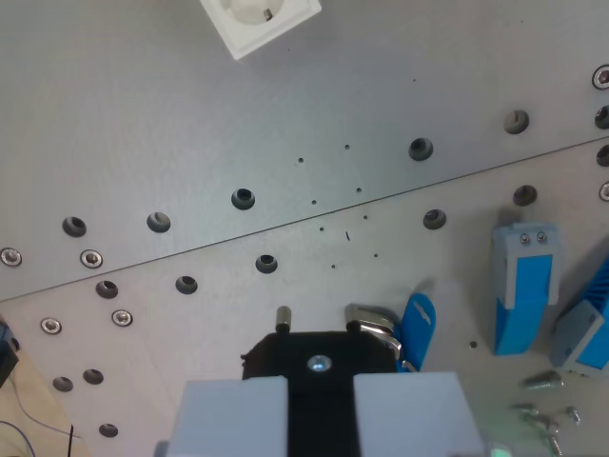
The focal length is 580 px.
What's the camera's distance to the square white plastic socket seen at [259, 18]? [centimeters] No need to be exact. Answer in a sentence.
The square white plastic socket seen at [259, 18] sits about 35 cm away.
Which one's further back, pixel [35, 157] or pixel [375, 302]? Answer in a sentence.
Pixel [375, 302] is further.
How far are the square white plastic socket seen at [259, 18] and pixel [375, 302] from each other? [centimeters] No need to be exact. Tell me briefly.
Around 25 cm, point to point.
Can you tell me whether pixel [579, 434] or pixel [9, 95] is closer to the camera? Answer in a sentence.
Pixel [9, 95] sits closer.
